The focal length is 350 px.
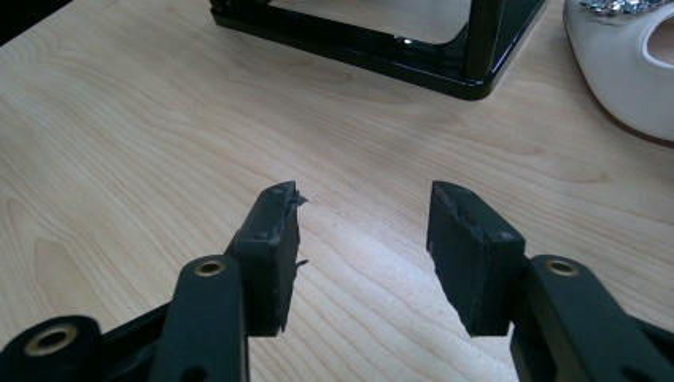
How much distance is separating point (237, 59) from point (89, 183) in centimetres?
15.1

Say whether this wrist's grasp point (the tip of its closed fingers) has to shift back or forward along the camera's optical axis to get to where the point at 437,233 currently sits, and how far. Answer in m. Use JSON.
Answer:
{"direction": "back", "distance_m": 0.018}

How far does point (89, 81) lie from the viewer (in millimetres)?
326

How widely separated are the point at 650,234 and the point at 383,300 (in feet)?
0.413

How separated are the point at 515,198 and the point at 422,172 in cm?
5.0

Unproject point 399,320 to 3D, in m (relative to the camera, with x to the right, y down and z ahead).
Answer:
(0.029, 0.060, 0.160)

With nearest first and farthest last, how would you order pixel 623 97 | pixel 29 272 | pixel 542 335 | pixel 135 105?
1. pixel 542 335
2. pixel 623 97
3. pixel 29 272
4. pixel 135 105

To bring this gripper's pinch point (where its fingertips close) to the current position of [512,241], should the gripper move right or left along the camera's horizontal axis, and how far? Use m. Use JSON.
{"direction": "right", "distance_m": 0.027}

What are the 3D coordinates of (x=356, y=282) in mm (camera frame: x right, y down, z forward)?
(10, 46, 173)

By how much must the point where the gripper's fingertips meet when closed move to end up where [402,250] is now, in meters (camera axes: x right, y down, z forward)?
(0.025, 0.024, 0.065)

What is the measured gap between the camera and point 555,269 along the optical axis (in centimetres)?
6.7

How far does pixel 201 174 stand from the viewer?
23.4cm

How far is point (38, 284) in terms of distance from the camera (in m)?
0.213

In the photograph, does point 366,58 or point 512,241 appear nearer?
point 512,241

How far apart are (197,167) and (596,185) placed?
23.7 centimetres

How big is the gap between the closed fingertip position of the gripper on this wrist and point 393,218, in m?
0.079

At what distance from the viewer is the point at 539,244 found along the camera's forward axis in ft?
0.541

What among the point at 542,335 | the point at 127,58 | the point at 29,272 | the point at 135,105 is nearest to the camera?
the point at 542,335

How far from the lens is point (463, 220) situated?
0.080m

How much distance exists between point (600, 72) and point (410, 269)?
0.147 m

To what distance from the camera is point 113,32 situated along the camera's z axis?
1.210 ft

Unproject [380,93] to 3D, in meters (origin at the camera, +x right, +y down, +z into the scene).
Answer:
(0.031, -0.068, 0.240)

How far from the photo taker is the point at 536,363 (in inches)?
2.46

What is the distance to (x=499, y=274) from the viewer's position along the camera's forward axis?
0.235 ft

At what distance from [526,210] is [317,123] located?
138 millimetres

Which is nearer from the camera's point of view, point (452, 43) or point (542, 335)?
point (542, 335)

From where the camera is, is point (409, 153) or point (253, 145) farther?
point (253, 145)
